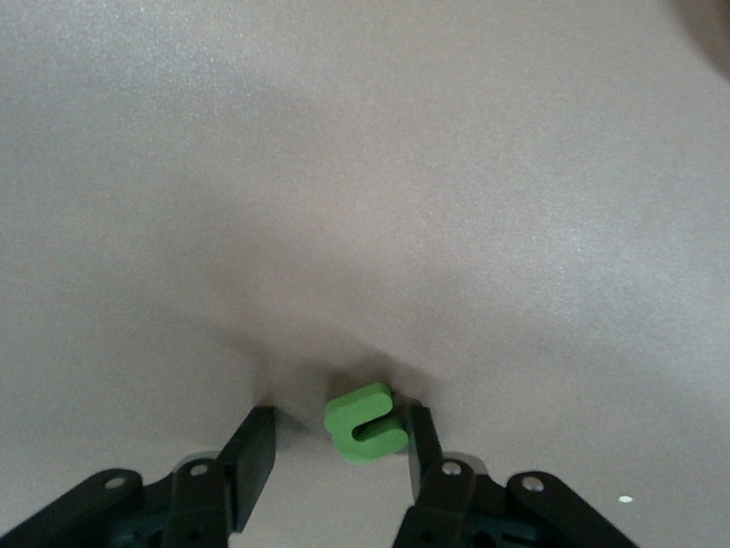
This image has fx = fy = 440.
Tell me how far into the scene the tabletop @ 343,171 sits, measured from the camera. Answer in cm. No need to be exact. 14 cm
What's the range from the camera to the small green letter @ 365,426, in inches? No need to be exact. 6 in
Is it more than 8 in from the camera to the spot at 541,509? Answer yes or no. No
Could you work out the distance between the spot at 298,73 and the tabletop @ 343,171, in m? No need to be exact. 0.03 m
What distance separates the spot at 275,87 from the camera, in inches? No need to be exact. 5 in
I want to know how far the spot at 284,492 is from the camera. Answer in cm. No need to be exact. 16 cm
